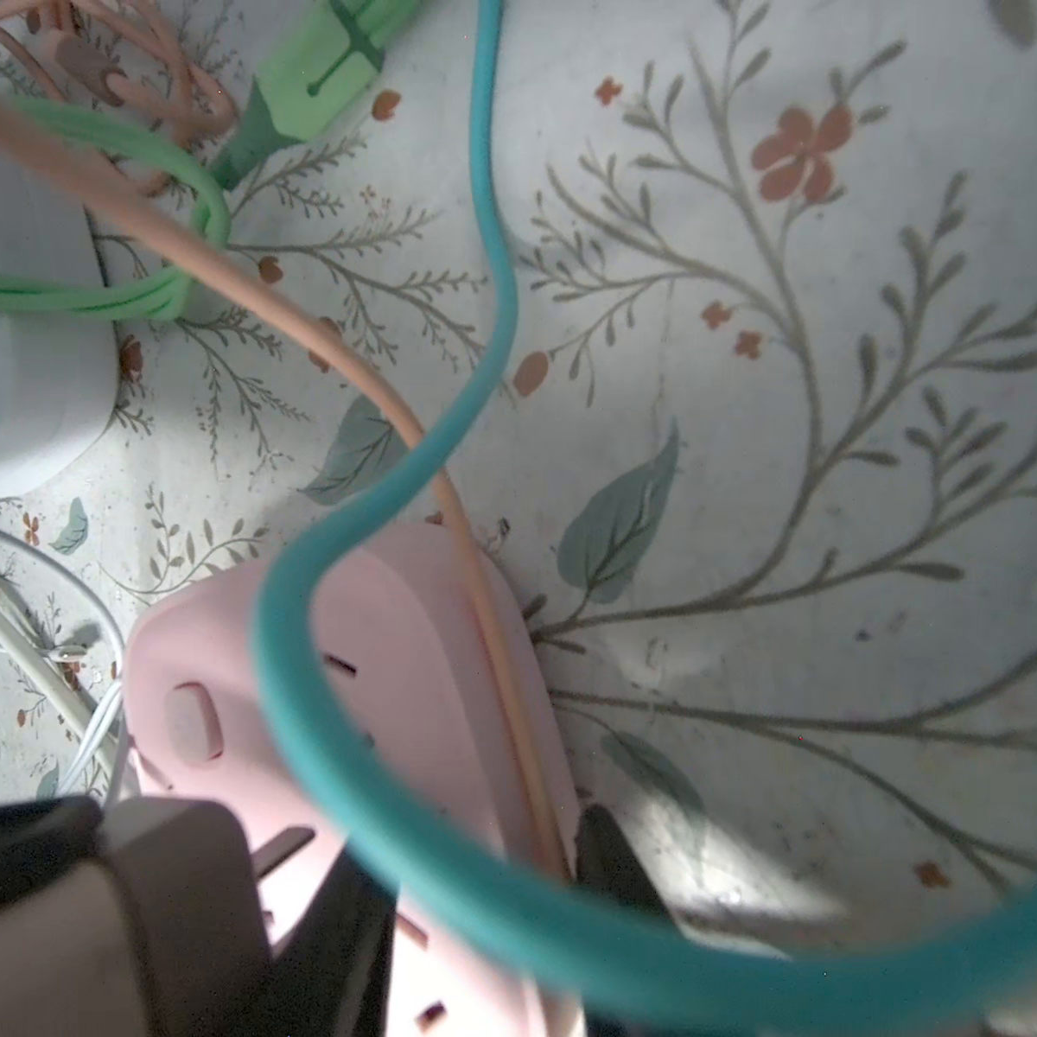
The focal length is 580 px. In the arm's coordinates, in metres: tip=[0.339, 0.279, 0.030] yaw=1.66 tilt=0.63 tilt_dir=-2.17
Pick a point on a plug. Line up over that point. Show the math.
Plug: at (310, 91)
Going straight down, the gripper lands at: (485, 837)
Gap right in the picture ≈ -0.044 m
Gap up in the picture ≈ 0.125 m
Picture right, in the arm's axes = (cos(yaw), sin(yaw)) = (cos(1.66), sin(1.66)) = (-0.089, 0.996)
Picture up, in the arm's axes = (-sin(yaw), cos(yaw)) = (-0.996, -0.089)
Move = gap right × picture right + gap up × picture up = -0.044 × (-0.089, 0.996) + 0.125 × (-0.996, -0.089) = (-0.121, -0.055) m
New position = tip + move = (0.339, 0.279) + (-0.121, -0.055) = (0.218, 0.224) m
Distance to move = √((-0.121)² + (-0.055)²) = 0.133 m
Lined up to begin with (within 0.02 m)? 0.133 ≥ 0.02, so no
